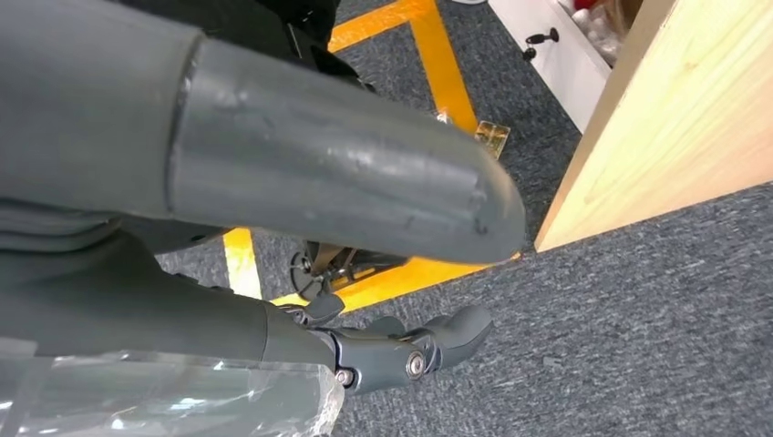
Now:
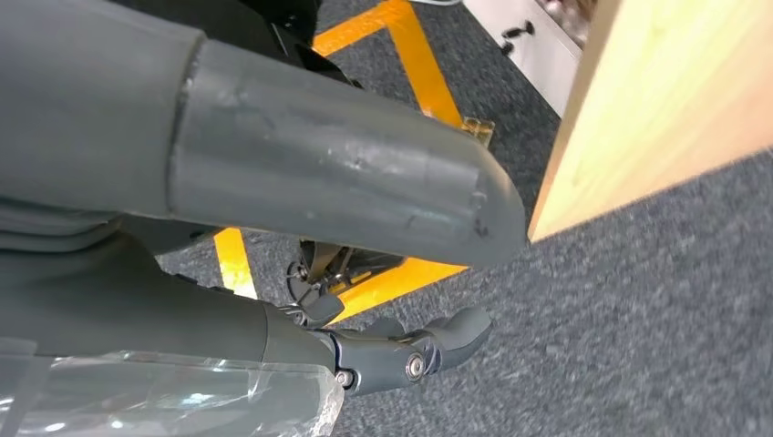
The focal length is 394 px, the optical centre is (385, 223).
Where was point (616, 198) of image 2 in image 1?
[627, 216]
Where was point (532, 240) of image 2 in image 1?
[539, 251]
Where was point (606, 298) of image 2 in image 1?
[608, 315]
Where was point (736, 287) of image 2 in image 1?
[742, 314]
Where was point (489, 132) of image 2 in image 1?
[504, 137]
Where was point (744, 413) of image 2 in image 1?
out of view
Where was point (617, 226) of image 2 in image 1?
[626, 243]
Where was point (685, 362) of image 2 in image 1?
[682, 386]
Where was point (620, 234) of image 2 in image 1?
[628, 251]
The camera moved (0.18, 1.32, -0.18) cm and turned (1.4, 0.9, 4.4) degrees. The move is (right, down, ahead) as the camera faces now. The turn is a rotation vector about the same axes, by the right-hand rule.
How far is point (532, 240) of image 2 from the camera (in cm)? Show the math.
Same point in image 1: (539, 251)
Lens distortion: small
Corrected for the turn = (539, 251) rotated by (-1.4, -0.9, -4.4) degrees = (534, 249)
Disparity in y = 249 - 240 = 9 px, too small to triangulate
Depth ≈ 64.5 cm
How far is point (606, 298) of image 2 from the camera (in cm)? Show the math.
Same point in image 1: (608, 315)
Lens distortion: small
Corrected for the turn = (608, 315) rotated by (-1.4, -0.9, -4.4) degrees = (608, 307)
Disparity in y = 307 - 298 = 9 px, too small to triangulate
Depth ≈ 60.2 cm
